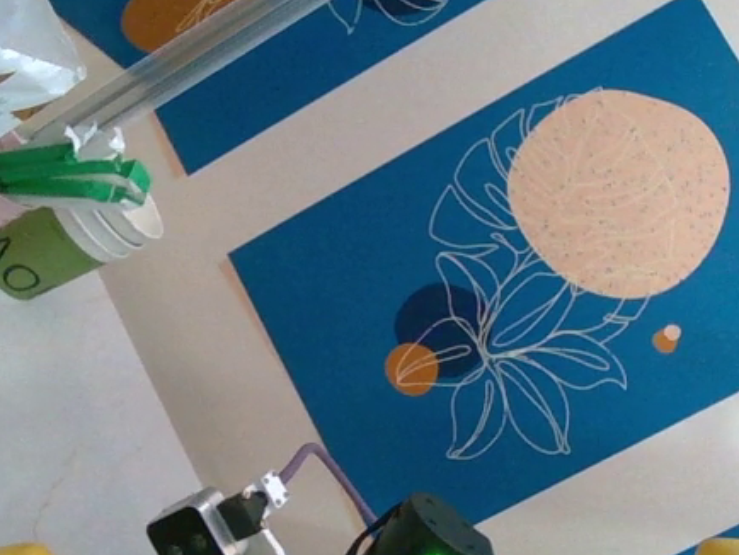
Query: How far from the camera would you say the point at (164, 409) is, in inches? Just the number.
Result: 28.8
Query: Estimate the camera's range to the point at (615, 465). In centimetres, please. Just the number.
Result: 72.8
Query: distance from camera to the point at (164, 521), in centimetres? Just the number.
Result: 34.1
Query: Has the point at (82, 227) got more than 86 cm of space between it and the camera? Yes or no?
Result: No
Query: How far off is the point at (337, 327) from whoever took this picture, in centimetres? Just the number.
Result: 78.9
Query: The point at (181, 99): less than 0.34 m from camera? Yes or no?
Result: No
